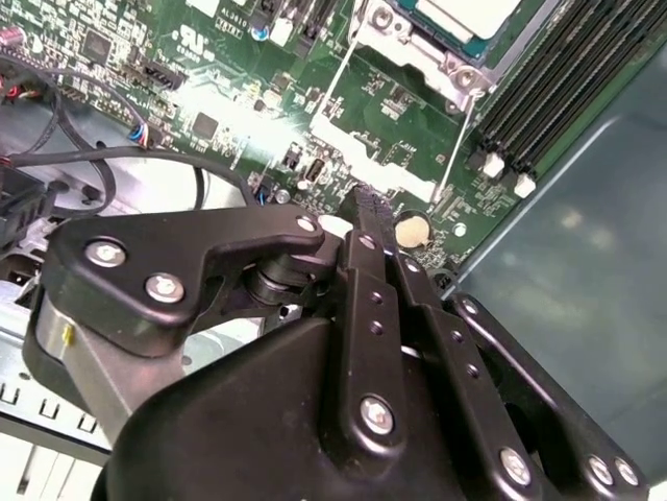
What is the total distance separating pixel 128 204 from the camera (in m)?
0.248

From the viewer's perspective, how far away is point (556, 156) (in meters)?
0.209

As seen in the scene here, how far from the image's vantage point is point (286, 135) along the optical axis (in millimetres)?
210

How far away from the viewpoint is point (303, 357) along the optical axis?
0.253 feet

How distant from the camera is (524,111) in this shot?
197 millimetres

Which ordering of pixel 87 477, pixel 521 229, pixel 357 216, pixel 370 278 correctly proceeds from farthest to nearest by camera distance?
1. pixel 87 477
2. pixel 521 229
3. pixel 357 216
4. pixel 370 278

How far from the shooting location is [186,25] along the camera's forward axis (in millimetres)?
186

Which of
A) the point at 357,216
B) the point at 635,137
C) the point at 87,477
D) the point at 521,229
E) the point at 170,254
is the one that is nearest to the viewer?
the point at 170,254

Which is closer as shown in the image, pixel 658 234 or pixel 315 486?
pixel 315 486

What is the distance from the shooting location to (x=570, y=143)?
0.206 meters

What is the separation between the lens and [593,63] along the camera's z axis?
18.6 centimetres

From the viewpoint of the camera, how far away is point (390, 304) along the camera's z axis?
9.5 cm

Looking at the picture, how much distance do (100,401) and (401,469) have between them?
4.9cm

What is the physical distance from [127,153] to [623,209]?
0.225m

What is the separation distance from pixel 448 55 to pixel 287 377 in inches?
6.64

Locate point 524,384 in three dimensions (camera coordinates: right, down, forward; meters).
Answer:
(0.047, 0.033, 0.101)

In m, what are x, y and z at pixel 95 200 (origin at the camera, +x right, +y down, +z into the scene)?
(-0.144, -0.029, 0.250)

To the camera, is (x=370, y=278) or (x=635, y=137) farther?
(x=635, y=137)

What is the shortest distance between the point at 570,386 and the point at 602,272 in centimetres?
4.6

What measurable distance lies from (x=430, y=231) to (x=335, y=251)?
121 millimetres

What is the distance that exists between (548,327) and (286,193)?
0.464 ft

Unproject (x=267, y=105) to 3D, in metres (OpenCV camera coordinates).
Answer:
(-0.032, -0.070, 0.203)

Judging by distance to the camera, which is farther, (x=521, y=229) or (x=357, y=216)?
(x=521, y=229)
